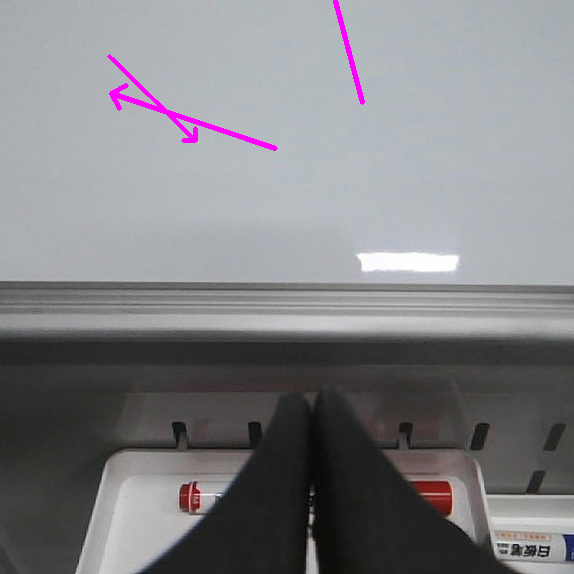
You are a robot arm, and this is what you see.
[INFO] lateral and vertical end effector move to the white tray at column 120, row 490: Left: 10 centimetres, down: 15 centimetres
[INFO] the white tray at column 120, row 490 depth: 32 centimetres
